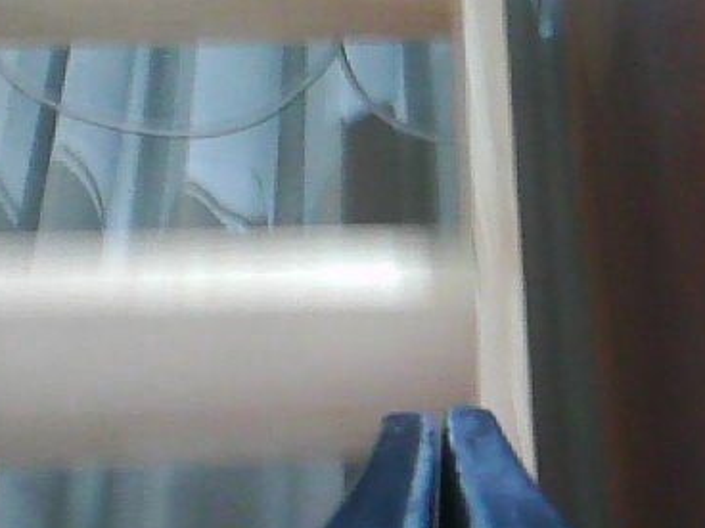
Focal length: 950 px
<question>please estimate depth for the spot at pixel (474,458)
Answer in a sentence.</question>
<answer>That's 10.1 cm.</answer>
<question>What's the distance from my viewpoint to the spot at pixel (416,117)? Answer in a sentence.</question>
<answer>I'd estimate 87.2 cm.</answer>
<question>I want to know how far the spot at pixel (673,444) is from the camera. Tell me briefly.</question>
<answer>Roughly 58.8 cm from the viewpoint.</answer>
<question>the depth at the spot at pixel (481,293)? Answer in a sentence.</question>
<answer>The depth is 36.3 cm.</answer>
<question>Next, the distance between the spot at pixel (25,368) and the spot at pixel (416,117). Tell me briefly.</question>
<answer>Estimated: 49.6 cm.</answer>
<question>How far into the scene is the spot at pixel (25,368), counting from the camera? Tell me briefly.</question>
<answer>Roughly 46.3 cm.</answer>
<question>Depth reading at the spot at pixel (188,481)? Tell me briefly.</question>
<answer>Close to 73.0 cm.</answer>
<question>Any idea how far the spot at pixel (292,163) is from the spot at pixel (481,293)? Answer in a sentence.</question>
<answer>It comes to 50.7 cm.</answer>
